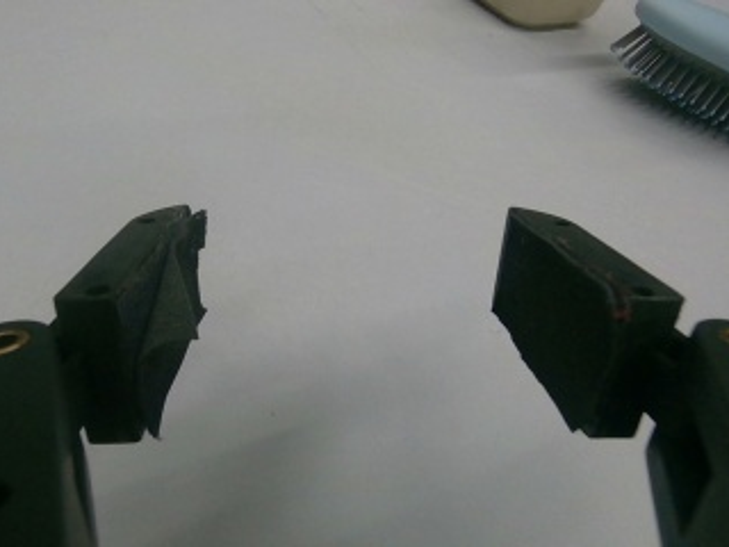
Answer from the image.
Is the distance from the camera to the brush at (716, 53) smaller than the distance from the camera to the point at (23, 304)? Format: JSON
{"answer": false}

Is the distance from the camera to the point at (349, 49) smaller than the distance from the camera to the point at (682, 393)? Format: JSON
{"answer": false}

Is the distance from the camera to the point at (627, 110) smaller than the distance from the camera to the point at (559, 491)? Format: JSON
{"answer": false}

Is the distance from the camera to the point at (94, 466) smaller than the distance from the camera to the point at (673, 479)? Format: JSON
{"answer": false}

